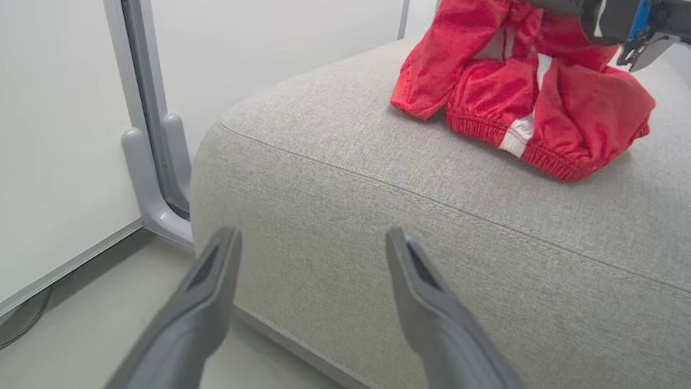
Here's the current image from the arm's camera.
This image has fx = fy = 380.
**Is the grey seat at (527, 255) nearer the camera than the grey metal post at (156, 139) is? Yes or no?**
Yes.

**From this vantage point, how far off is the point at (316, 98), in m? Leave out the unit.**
0.415

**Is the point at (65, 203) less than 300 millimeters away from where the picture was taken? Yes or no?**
No.

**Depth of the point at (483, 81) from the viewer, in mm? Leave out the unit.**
316

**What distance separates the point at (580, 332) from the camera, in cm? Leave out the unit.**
25.0

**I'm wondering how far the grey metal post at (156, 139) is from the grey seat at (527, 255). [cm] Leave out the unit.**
61.3

